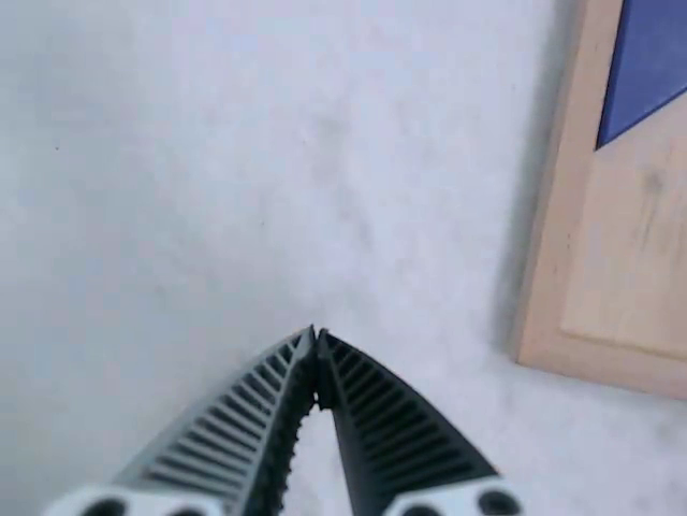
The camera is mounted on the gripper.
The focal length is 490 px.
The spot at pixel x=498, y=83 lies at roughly 6 in from the camera.
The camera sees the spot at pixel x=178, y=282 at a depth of 6 in.
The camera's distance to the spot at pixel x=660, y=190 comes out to 5 in.
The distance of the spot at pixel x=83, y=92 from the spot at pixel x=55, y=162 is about 1 in.
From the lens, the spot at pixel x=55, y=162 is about 6 in away.
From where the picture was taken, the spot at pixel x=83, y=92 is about 6 in away.
